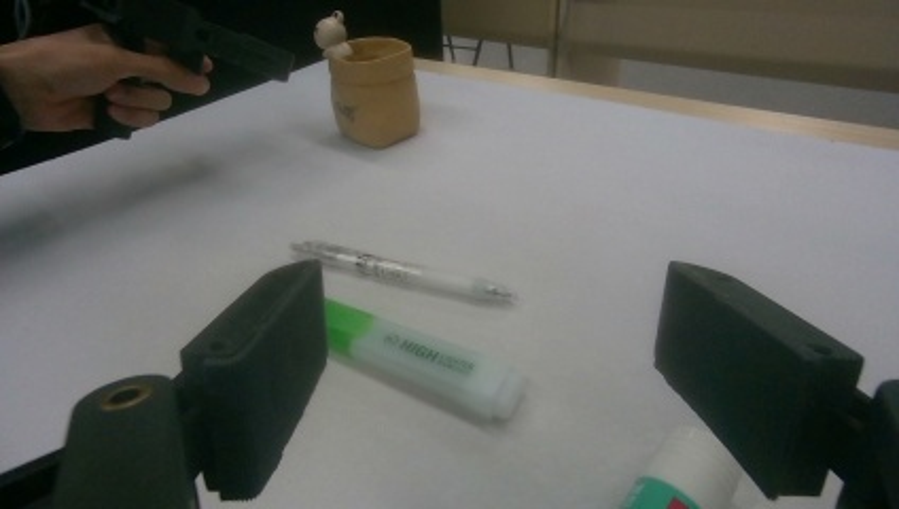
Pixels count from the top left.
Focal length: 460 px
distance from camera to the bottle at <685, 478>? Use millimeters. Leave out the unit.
145
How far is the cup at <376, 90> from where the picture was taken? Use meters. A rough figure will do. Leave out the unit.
0.38
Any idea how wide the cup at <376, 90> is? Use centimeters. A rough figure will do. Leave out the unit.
7
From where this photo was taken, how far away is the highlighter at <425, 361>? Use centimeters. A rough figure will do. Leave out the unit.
21
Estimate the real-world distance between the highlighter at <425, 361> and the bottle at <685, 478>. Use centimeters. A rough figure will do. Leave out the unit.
11
